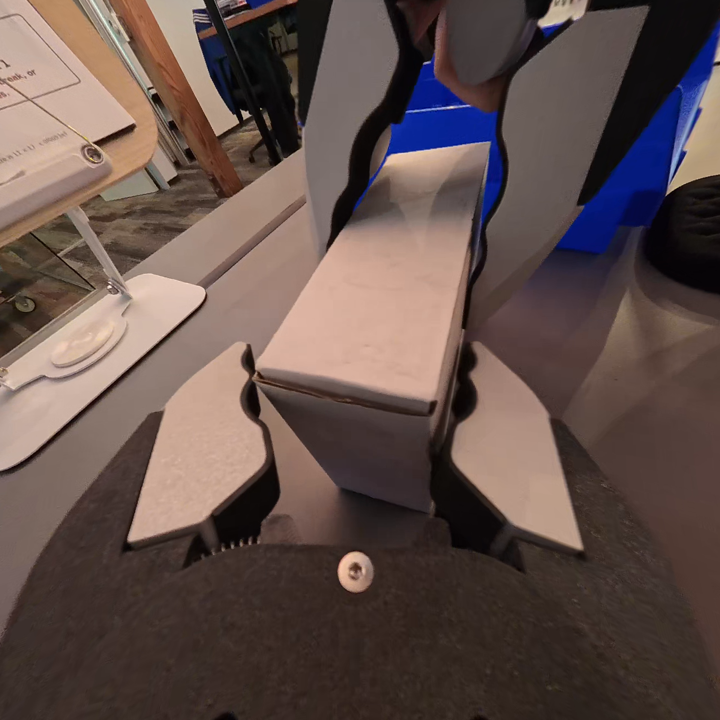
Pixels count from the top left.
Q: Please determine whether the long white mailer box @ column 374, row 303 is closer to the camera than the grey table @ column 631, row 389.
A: yes
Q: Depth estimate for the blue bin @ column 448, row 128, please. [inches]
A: 8.6 inches or so.
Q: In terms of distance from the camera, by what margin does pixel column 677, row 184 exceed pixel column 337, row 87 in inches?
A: Looks like 6.3 inches.
